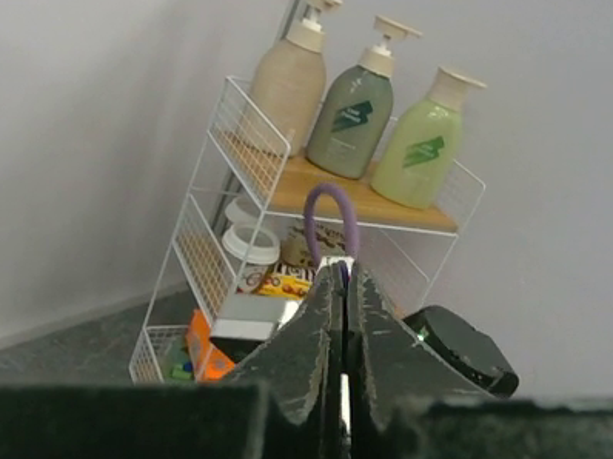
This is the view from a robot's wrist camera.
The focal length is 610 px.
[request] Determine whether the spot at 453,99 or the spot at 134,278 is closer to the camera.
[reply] The spot at 453,99
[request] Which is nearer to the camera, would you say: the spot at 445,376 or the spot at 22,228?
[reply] The spot at 445,376
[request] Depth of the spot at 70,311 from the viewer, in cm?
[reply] ~100.2cm
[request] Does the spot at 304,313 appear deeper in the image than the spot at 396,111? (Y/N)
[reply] N
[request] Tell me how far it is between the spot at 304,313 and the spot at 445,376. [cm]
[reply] ~3.7cm
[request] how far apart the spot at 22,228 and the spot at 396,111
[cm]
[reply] ~55.3cm
